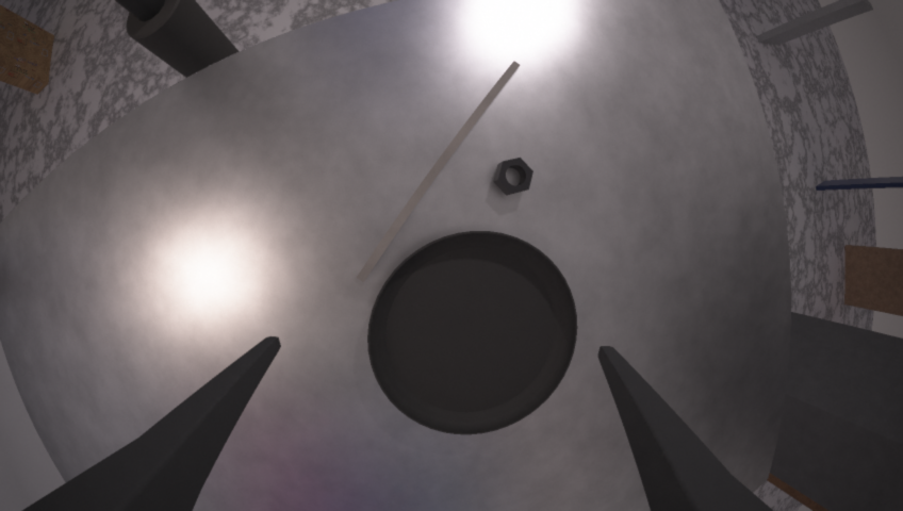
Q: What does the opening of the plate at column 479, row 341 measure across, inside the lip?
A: 20.1 cm
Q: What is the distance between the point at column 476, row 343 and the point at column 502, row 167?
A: 17.1 cm
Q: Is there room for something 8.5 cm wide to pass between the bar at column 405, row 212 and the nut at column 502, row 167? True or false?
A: false
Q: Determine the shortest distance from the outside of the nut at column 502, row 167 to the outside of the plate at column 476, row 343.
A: 3.9 cm
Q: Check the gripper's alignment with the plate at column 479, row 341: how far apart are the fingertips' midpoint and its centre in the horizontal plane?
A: 9.3 cm
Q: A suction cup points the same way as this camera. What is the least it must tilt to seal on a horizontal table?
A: 10°
